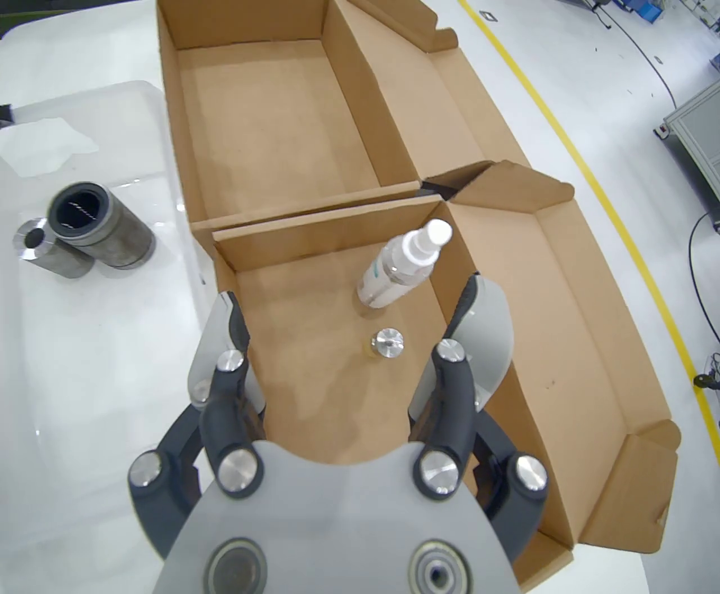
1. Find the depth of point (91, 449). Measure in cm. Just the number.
21.4
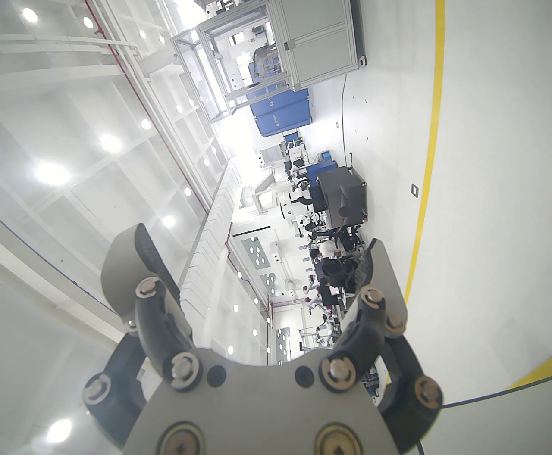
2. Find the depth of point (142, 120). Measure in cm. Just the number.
487.1
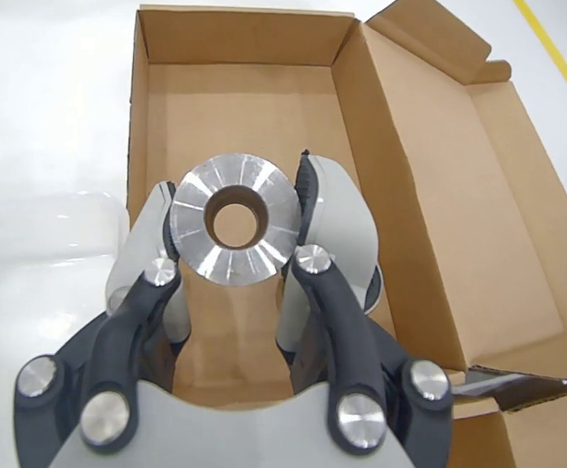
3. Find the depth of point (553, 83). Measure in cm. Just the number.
148.4
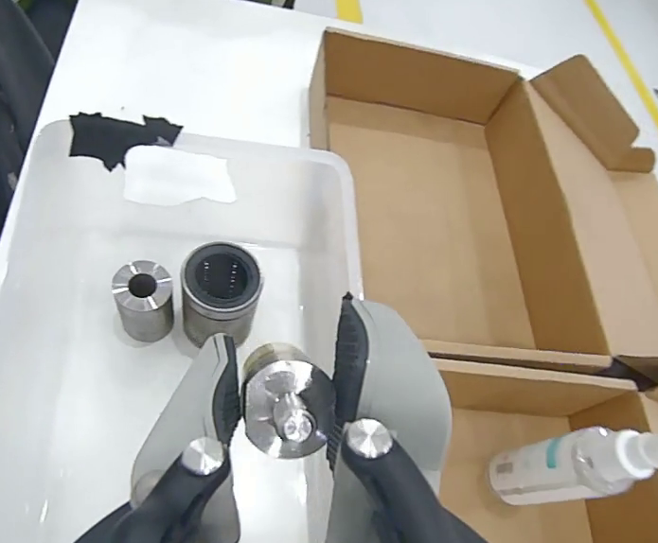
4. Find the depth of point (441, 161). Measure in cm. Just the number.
49.8
